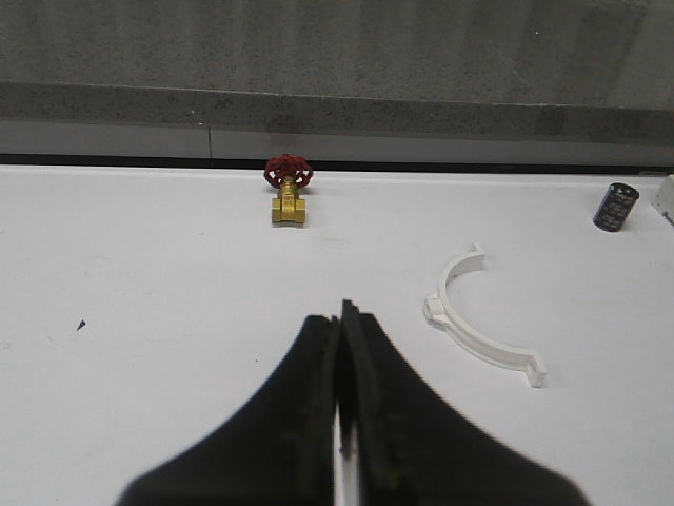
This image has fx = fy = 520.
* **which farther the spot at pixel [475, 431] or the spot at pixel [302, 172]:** the spot at pixel [302, 172]
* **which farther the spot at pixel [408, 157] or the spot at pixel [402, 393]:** the spot at pixel [408, 157]
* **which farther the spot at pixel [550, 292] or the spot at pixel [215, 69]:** the spot at pixel [215, 69]
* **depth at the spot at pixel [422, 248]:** 21 inches
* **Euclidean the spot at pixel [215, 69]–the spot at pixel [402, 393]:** 22 inches
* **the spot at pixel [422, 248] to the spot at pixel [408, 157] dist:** 6 inches
